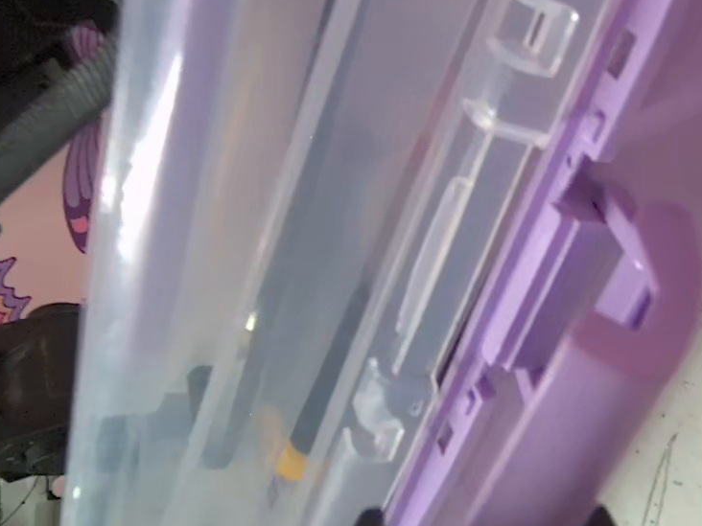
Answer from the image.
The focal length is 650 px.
Depth estimate for the point at (438, 50), please.
[1] 8.3 cm
[2] 5.8 cm
[3] 11.8 cm
Answer:
[1]
Depth estimate for the point at (547, 263), please.
[1] 8.9 cm
[2] 16.2 cm
Answer:
[1]
Depth estimate for the point at (469, 229), please.
[1] 20.1 cm
[2] 9.4 cm
Answer:
[2]
Depth estimate for the point at (654, 483), please.
[1] 29.1 cm
[2] 18.9 cm
Answer:
[2]
